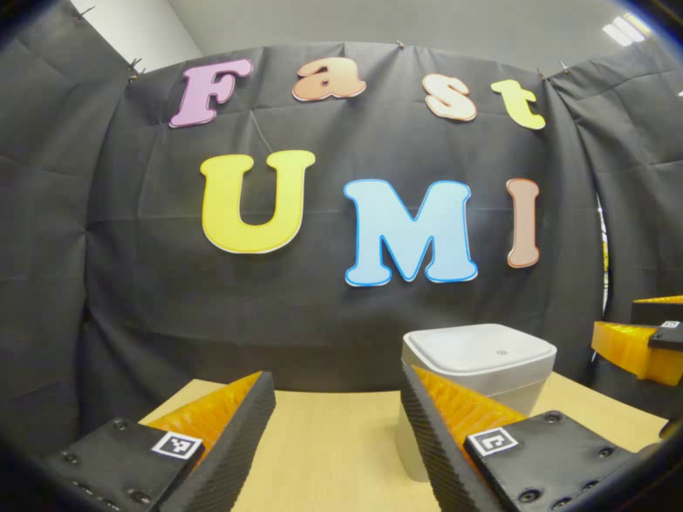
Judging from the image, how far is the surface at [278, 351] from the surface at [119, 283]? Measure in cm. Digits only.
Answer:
49.8
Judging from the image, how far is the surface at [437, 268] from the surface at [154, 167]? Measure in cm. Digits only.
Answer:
79.1
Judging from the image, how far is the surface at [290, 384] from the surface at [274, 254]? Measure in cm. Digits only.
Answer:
37.4
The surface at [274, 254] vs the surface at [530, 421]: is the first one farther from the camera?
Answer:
yes
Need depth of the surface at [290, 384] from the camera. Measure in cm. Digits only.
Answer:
62.9
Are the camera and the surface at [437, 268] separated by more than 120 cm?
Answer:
no
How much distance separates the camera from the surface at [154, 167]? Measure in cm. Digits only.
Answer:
60.1
